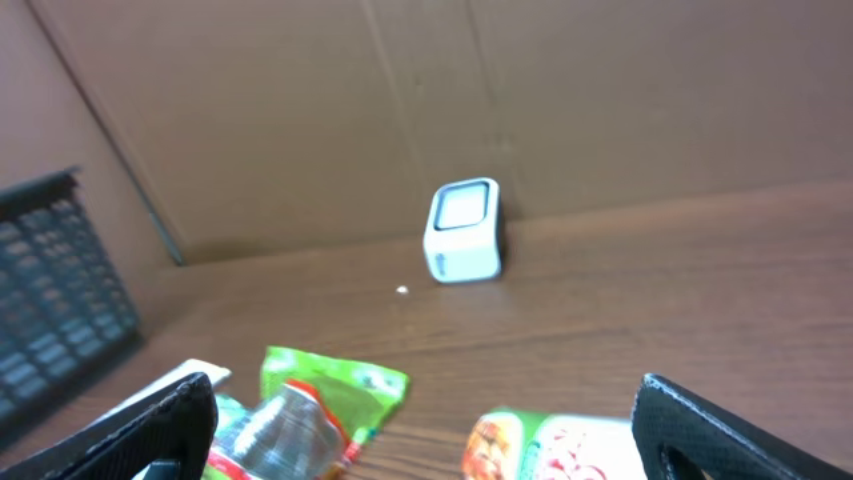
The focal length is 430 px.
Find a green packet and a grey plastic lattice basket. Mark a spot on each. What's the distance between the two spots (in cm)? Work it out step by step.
Green packet: at (528, 446), depth ~ 22.1 cm
Grey plastic lattice basket: at (67, 307), depth ~ 56.6 cm
Offset in the image plane ~ 52.5 cm
Depth offset = 56.6 - 22.1 = 34.5 cm
Straight-line distance = sqrt(offset in the image plane**2 + depth offset**2) = sqrt(52.5**2 + 34.5**2) = 62.8 cm
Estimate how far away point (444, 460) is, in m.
0.319
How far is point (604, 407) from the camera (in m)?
0.316
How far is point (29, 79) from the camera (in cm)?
85.9
